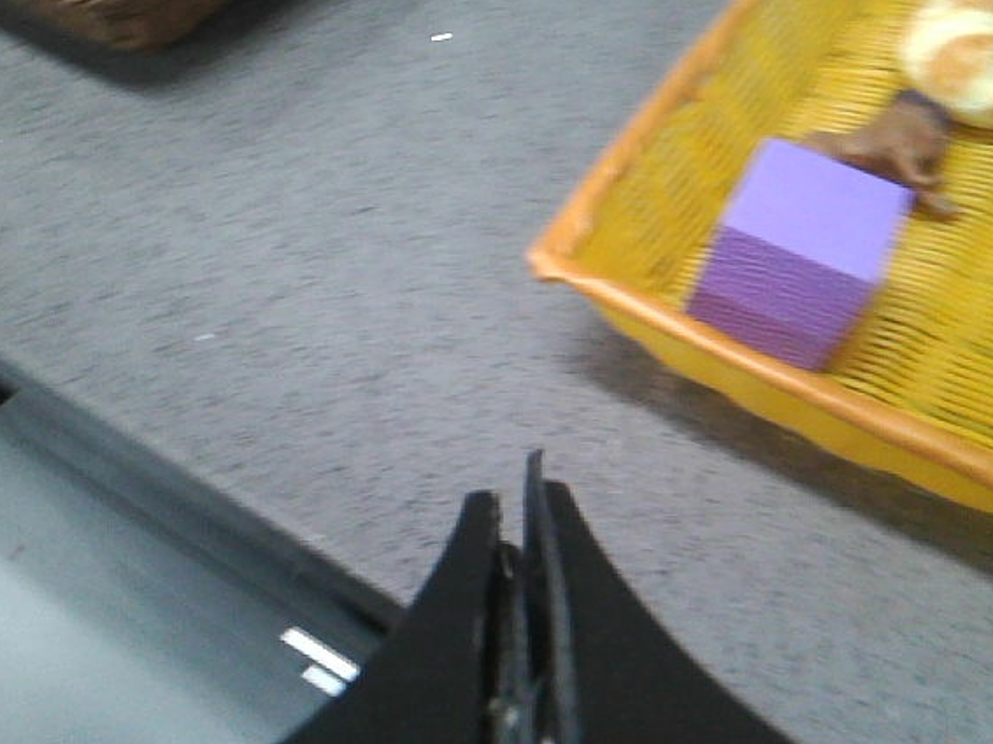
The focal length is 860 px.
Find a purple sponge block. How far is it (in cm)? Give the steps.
Pixel: (795, 269)
Opposite edges: (721, 225), (876, 286)
Size in the image = sqrt((876 - 721)^2 + (286 - 225)^2) = 167 px
Real size: about 5.8 cm
Distance = focal length * real size / size in the image = 860 * 5.8 / 167 = 29.9 cm
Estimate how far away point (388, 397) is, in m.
0.36
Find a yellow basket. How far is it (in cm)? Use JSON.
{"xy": [942, 392], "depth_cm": 35.7}
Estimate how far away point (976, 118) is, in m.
0.45
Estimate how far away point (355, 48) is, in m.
0.51
